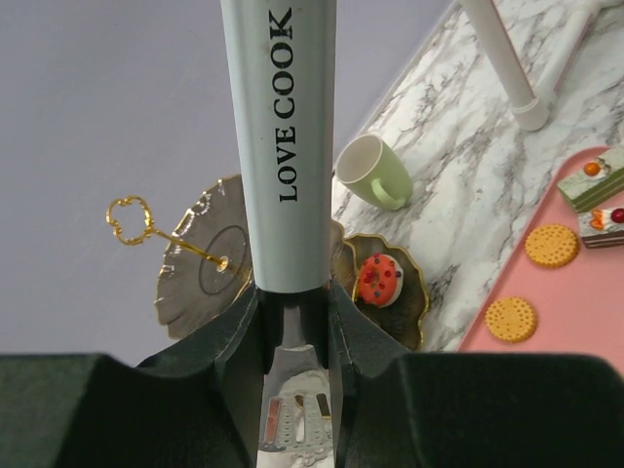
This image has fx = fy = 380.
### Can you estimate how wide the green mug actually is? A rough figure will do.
76 millimeters.

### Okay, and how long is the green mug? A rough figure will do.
120 millimeters.

